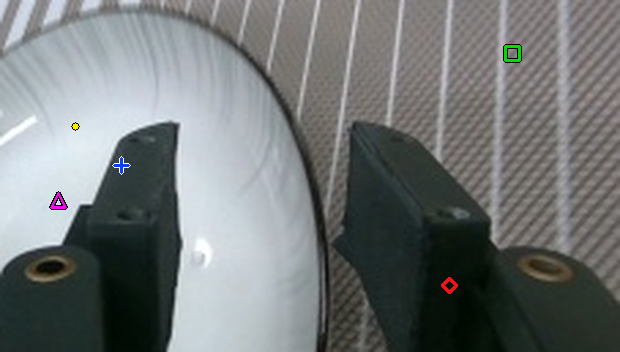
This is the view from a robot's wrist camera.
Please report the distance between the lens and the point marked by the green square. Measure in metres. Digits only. 0.146
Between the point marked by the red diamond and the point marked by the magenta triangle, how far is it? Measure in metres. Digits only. 0.145
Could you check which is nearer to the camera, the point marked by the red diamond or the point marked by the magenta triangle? point marked by the red diamond
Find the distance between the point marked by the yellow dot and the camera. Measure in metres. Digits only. 0.188
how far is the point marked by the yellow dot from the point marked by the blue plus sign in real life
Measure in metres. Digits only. 0.114
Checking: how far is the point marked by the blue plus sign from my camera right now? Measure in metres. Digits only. 0.086
